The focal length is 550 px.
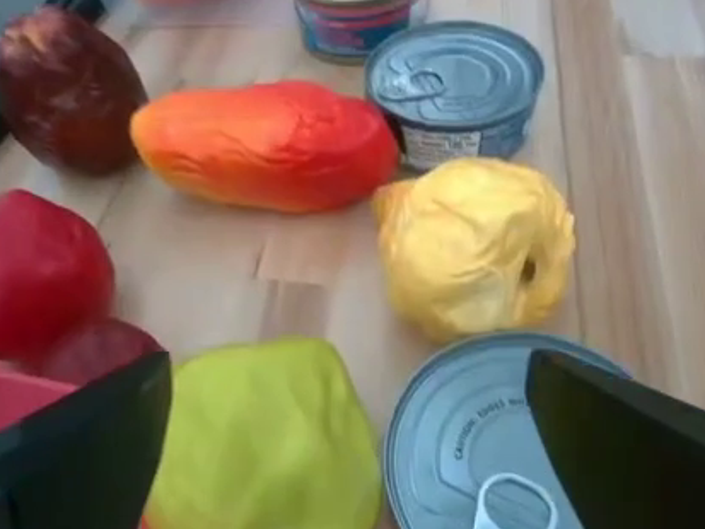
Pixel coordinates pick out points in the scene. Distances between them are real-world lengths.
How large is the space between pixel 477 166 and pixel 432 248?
1.33 inches

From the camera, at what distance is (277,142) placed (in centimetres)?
23.3

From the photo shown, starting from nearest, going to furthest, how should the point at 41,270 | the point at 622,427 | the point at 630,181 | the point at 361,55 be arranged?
the point at 622,427 < the point at 41,270 < the point at 630,181 < the point at 361,55

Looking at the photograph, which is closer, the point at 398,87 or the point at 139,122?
the point at 139,122

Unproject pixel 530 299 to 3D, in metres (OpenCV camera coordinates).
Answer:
(0.061, 0.012, 0.197)

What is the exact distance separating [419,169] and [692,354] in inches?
5.38

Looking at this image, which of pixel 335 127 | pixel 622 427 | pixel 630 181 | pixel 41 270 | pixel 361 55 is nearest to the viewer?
pixel 622 427

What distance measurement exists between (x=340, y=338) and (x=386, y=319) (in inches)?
0.81

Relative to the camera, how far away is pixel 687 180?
0.868 ft

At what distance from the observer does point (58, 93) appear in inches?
9.79

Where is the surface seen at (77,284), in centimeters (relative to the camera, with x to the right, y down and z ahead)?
(-10.7, 0.8, 20.6)

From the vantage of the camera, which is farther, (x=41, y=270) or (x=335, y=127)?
(x=335, y=127)

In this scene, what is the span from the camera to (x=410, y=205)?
0.189 metres

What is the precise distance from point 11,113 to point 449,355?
23.7cm

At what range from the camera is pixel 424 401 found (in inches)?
6.90

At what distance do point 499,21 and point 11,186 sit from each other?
311 mm

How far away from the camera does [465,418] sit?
0.563ft

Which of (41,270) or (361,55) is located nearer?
(41,270)

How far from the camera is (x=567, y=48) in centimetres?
33.2

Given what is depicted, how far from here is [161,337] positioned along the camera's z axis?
0.233 meters

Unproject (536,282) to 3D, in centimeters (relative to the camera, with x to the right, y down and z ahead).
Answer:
(6.3, 0.6, 19.7)

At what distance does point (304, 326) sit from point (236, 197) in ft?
0.230

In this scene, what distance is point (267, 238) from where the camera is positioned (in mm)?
261
